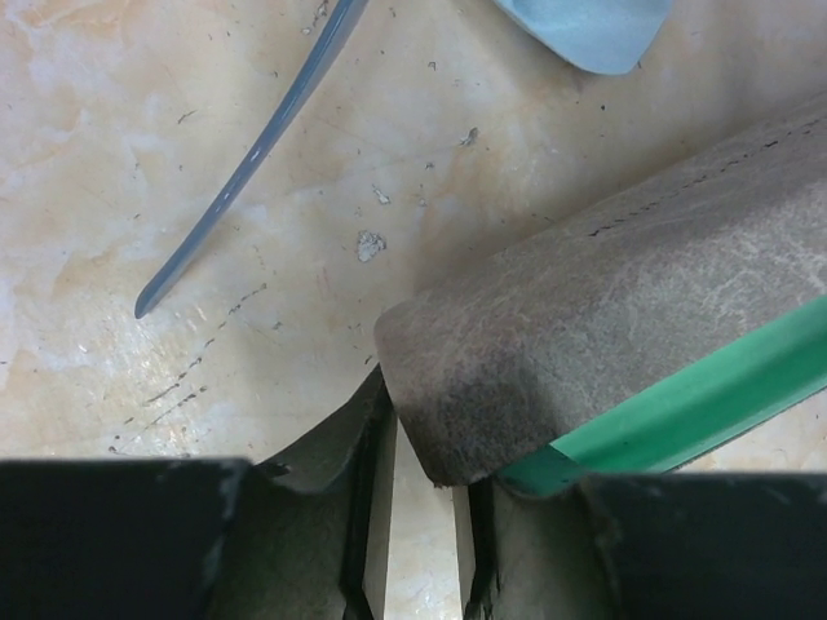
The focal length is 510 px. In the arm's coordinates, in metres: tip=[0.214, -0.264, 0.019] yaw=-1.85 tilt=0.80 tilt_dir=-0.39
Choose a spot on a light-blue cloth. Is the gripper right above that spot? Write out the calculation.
Light-blue cloth: at (601, 35)
Going straight down, the gripper lands at: (423, 375)
Error right in the picture ≈ 0.049 m
Error up in the picture ≈ 0.096 m
Picture right, in the arm's axes = (cos(yaw), sin(yaw)) = (cos(-1.85), sin(-1.85)) = (-0.276, -0.961)
Picture up, in the arm's axes = (-sin(yaw), cos(yaw)) = (0.961, -0.276)
Move = error right · picture right + error up · picture up = 0.049 · (-0.276, -0.961) + 0.096 · (0.961, -0.276) = (0.079, -0.074) m
New position = tip + move = (0.214, -0.264) + (0.079, -0.074) = (0.293, -0.338) m
Distance to move = √(0.079² + (-0.074)²) = 0.108 m
Lined up (within 0.02 m)? 0.108 ≥ 0.02, so no
